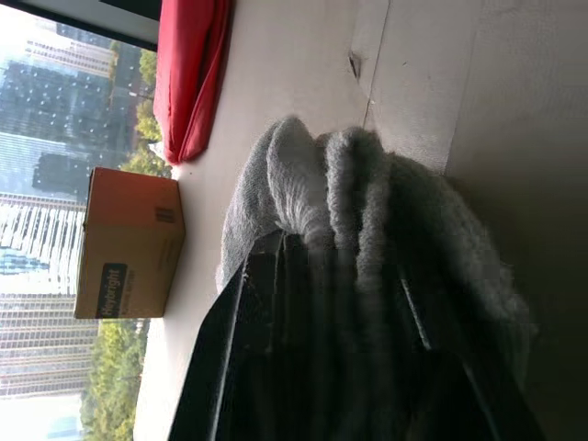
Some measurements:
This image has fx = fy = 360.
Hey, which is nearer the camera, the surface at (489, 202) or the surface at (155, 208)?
Closer: the surface at (489, 202)
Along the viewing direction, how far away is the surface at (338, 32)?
It's about 0.156m away.
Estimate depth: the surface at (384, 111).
About 0.125m from the camera.
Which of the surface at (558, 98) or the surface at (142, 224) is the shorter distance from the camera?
The surface at (558, 98) is closer.
